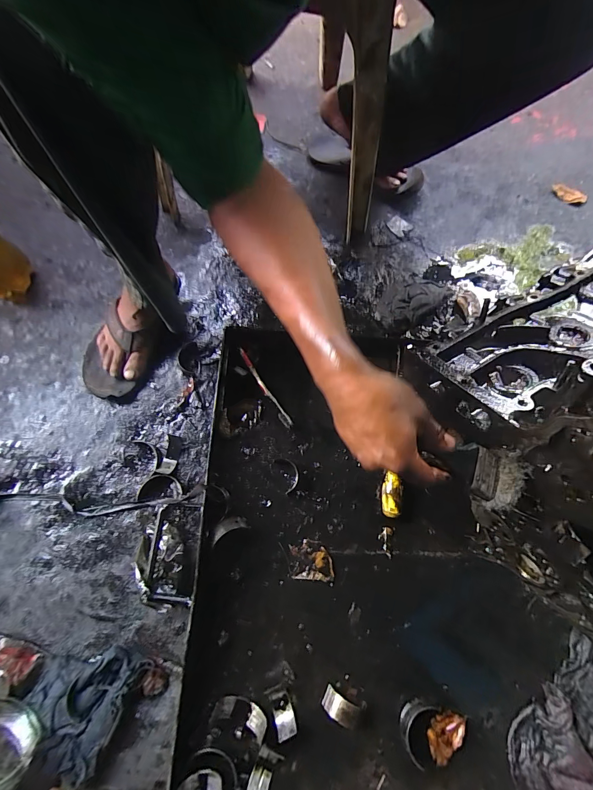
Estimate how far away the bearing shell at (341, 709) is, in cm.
45.6
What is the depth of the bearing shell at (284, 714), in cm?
45.1
